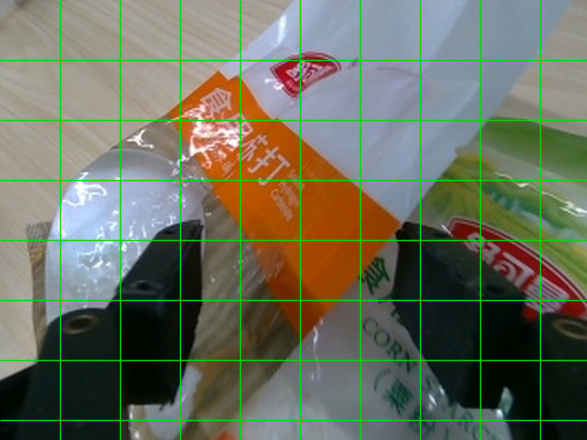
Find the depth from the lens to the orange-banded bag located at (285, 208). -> 13.1 cm
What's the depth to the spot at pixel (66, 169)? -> 21.5 cm
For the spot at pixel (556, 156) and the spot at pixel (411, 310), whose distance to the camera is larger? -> the spot at pixel (556, 156)
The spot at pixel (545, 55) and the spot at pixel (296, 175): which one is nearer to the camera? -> the spot at pixel (296, 175)
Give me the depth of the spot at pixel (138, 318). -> 6.7 cm
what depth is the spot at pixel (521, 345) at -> 7.2 cm
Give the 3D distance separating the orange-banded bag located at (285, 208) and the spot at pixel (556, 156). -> 11.3 cm
